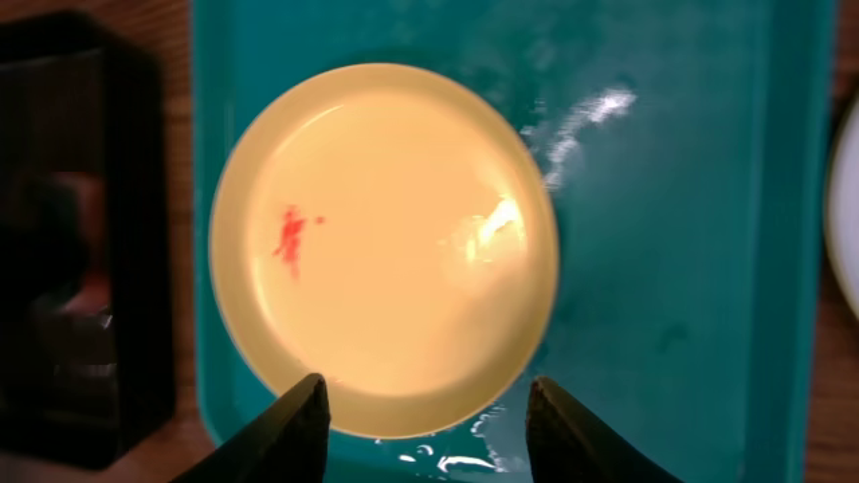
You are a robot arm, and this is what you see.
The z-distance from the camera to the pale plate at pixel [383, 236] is 0.232 m.
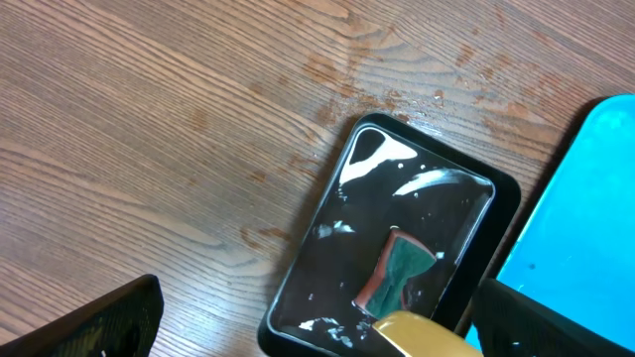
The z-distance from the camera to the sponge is 0.359 m.
